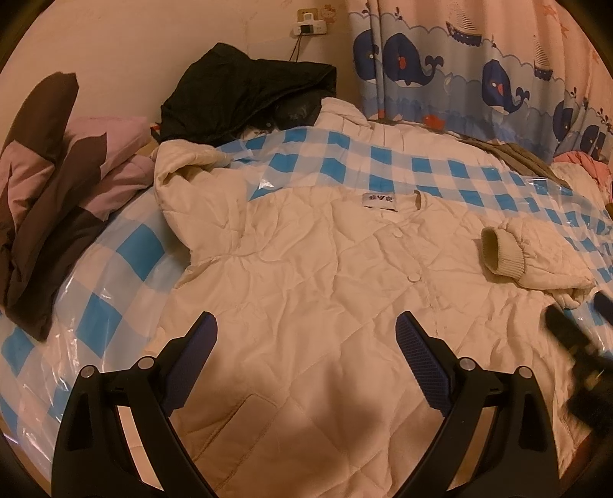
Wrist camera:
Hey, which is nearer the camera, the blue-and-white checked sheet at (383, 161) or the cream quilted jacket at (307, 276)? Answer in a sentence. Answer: The cream quilted jacket is closer.
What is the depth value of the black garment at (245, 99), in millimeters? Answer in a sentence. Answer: It's roughly 532 mm from the lens.
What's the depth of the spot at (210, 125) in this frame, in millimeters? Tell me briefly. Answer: Looks like 496 mm.
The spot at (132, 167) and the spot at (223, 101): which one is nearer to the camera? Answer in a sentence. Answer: The spot at (132, 167) is in front.
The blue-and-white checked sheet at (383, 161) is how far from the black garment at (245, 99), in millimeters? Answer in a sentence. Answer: The distance is about 398 mm.
